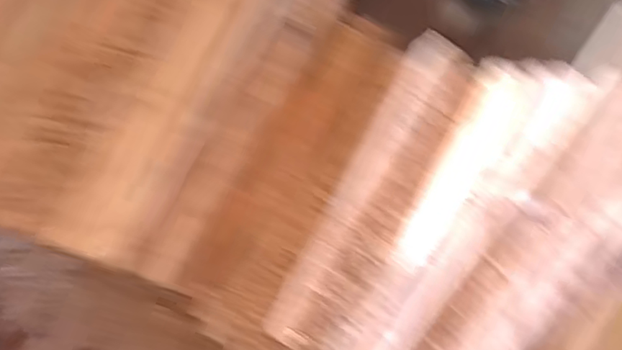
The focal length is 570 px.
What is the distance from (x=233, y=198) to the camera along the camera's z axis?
824 millimetres

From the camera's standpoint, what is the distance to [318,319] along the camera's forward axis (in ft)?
2.52

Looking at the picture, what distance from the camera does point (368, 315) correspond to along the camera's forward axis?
74.5cm

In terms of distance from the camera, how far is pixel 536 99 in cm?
74.8

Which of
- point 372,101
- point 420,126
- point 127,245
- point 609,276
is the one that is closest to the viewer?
point 609,276

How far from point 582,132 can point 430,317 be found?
11.29 inches

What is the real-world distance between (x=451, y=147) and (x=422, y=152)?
42 mm

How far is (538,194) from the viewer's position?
0.66 meters

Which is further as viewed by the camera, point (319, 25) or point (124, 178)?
point (319, 25)

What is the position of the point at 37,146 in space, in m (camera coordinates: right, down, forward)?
(-0.394, -0.041, 0.837)

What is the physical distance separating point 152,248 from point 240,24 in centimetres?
33.4

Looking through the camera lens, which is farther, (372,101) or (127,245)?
(372,101)

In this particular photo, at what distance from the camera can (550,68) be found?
76.2 centimetres

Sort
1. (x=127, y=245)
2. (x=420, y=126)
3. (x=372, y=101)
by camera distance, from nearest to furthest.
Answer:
(x=127, y=245) < (x=420, y=126) < (x=372, y=101)

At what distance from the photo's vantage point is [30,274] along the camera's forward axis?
1.09 m

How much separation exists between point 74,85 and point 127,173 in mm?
138

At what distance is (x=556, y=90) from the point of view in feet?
2.39

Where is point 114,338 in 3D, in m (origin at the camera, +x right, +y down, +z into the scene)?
(-0.360, 0.300, 1.058)

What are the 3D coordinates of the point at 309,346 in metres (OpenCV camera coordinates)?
(-0.001, 0.230, 0.763)

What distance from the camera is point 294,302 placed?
79.4 centimetres

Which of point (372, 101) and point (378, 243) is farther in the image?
point (372, 101)

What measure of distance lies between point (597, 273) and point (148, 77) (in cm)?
59.9

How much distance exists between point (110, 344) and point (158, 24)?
1.965 feet
